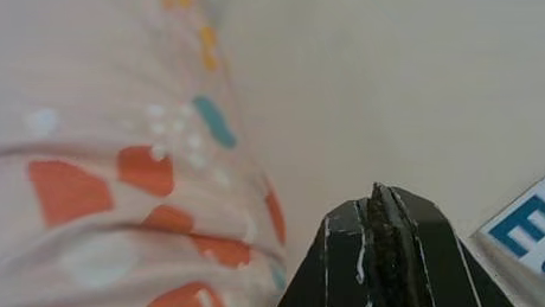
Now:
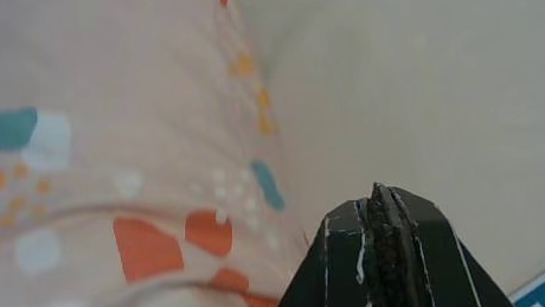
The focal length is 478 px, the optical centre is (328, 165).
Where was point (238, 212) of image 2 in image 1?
[179, 149]
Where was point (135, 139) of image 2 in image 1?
[51, 75]
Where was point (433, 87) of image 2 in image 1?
[393, 14]
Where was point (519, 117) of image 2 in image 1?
[486, 38]
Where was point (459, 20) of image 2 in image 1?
out of view
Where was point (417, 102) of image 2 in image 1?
[378, 32]
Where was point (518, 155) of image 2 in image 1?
[487, 78]
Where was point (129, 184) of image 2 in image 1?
[46, 123]
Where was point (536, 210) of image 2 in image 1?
[509, 132]
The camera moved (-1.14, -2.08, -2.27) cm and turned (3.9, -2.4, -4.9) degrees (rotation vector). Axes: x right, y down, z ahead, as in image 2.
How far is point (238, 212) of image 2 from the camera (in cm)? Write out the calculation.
Same point in image 1: (179, 149)
Lens distortion: small
Corrected for the turn = (179, 149) rotated by (-3.9, 2.4, 4.9) degrees = (201, 170)
Shift in y = 170 - 212 = -42 px
Pixels from centre = 170 - 165 = 5 px
Depth = (focal length * move down - pixels from centre * move ahead) / shift = (478 * (-2.08) - 5 * (-2.27)) / (-42) = (-994.24 - (-11.35)) / (-42) = -982.89 / (-42) = 23.4 cm
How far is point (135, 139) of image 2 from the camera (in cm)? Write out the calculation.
Same point in image 1: (51, 75)
Lens distortion: small
Corrected for the turn = (51, 75) rotated by (-3.9, 2.4, 4.9) degrees = (87, 88)
Shift in y = 88 - 139 = -51 px
Pixels from centre = 88 - 165 = -77 px
Depth = (focal length * move down - pixels from centre * move ahead) / shift = (478 * (-2.08) - (-77) * (-2.27)) / (-51) = (-994.24 - 174.79) / (-51) = -1169.03 / (-51) = 22.9 cm
